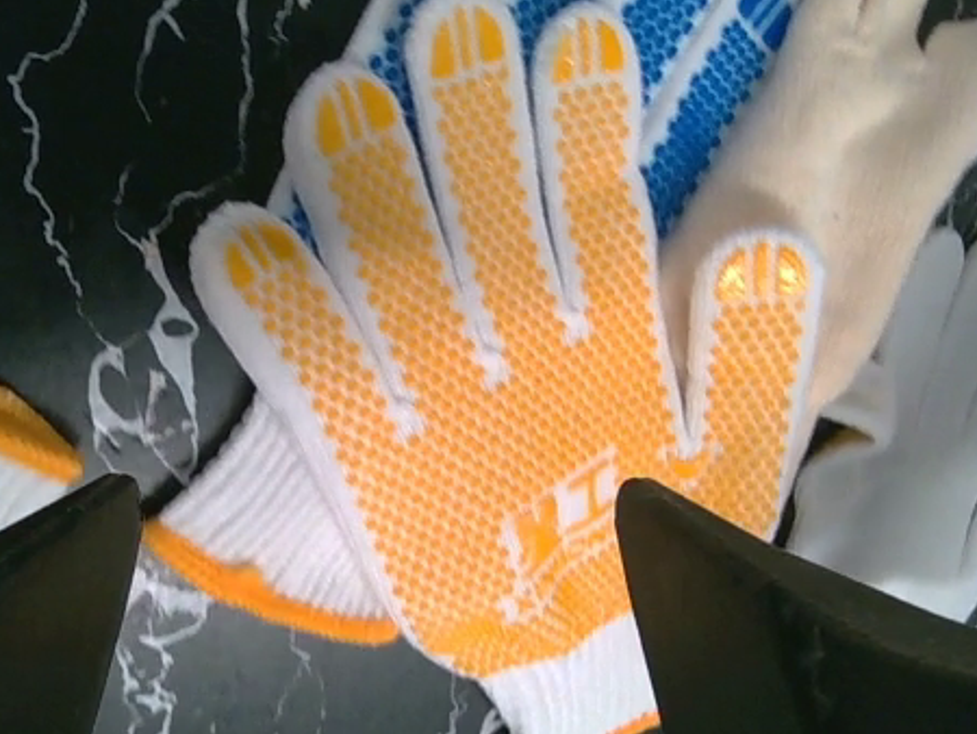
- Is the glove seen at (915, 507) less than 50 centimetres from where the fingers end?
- Yes.
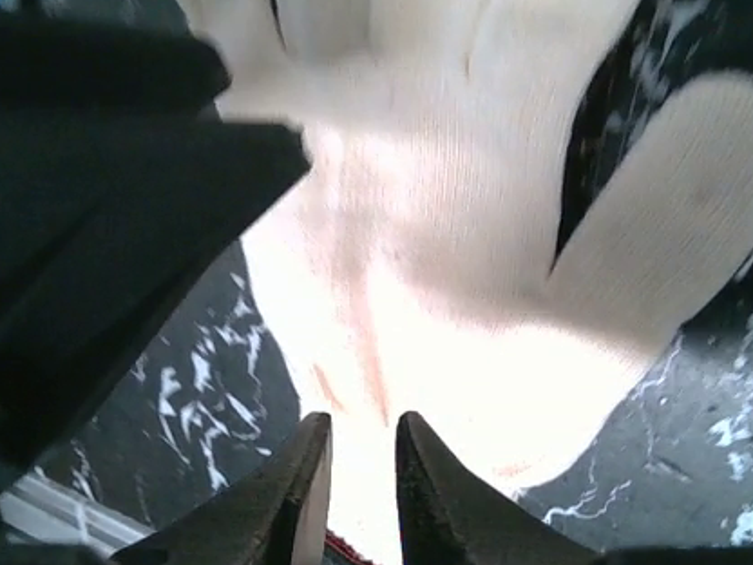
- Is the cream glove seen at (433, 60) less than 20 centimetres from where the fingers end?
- Yes.
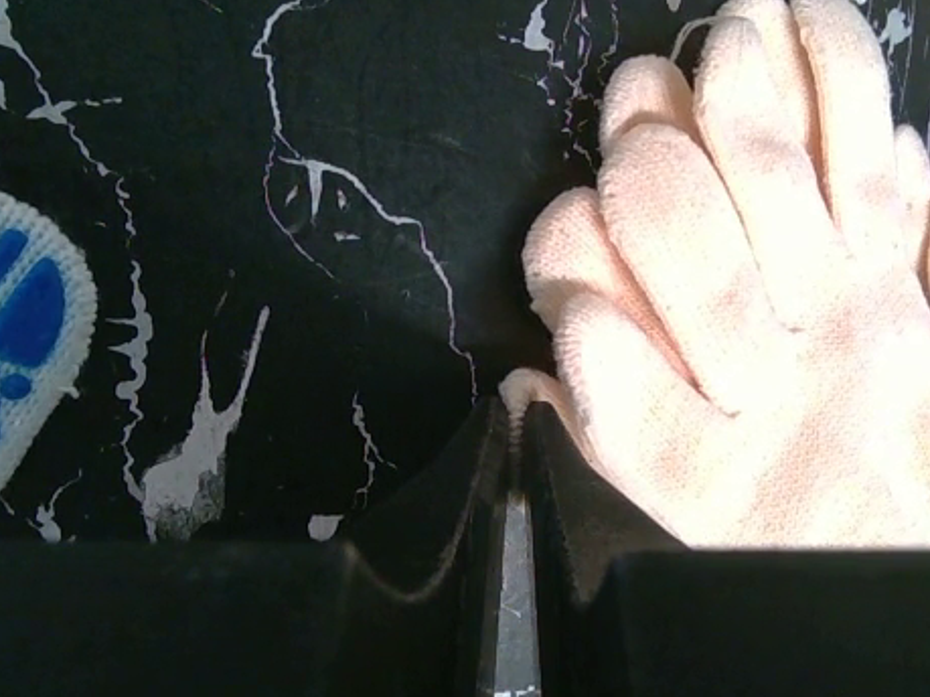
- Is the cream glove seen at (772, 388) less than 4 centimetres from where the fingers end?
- No.
